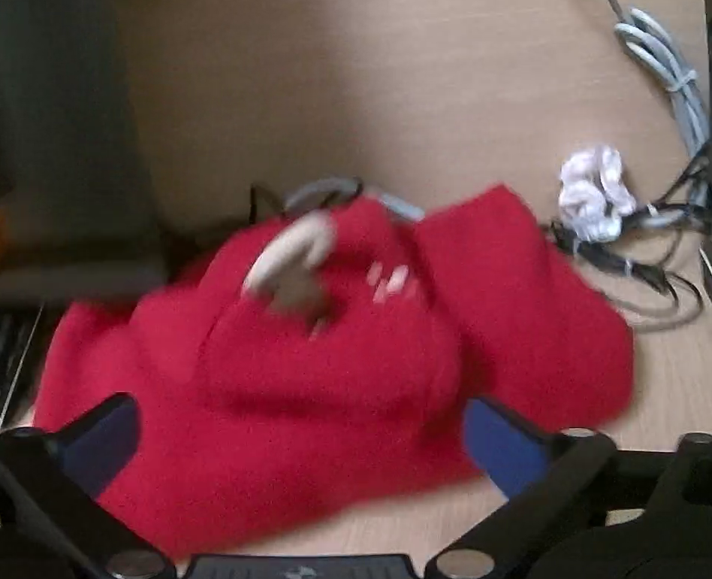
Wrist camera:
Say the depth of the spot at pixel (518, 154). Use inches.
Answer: It's roughly 17.8in from the lens.
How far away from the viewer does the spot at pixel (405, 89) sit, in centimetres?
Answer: 44.4cm from the camera.
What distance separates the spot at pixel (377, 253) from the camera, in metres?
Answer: I'd say 0.291m.
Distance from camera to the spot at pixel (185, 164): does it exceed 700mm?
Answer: no
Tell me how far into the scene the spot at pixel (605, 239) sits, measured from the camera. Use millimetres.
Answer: Close to 424mm.
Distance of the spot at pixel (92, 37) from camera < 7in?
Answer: no
